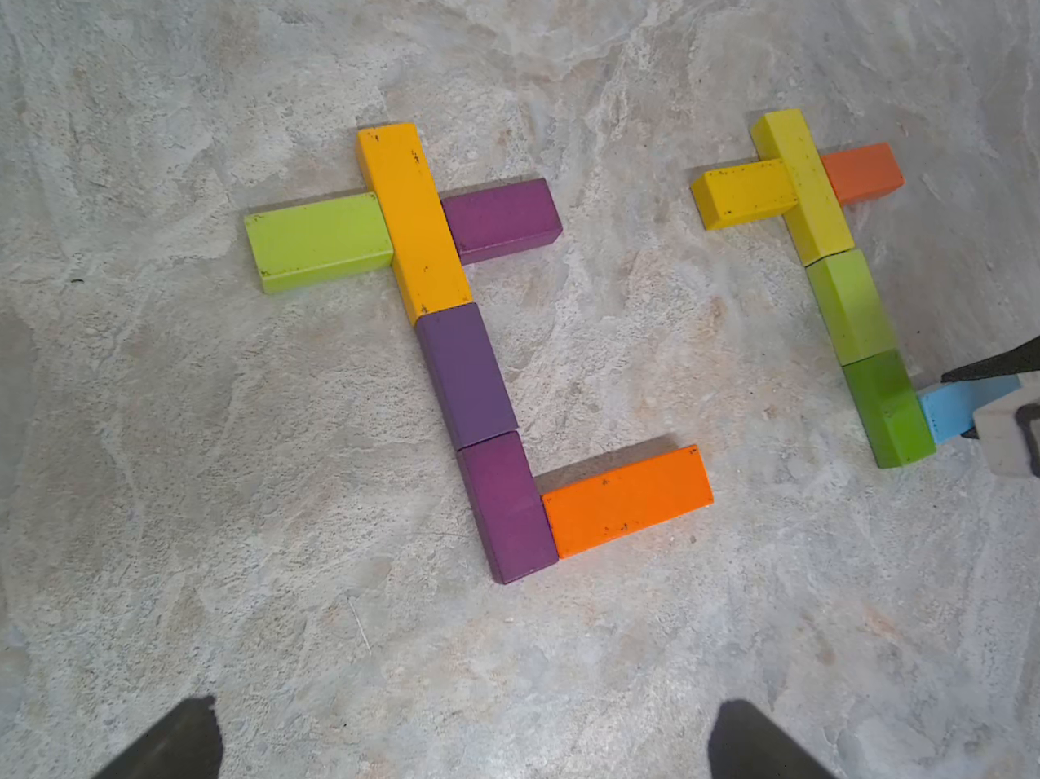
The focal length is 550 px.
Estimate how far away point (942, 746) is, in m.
0.289
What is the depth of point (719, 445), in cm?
29.0
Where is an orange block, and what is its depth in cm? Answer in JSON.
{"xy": [861, 172], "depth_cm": 33.8}
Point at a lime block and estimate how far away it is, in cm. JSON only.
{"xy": [851, 302], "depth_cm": 31.5}
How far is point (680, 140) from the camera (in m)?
0.323
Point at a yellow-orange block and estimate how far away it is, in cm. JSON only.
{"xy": [413, 222], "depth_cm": 25.3}
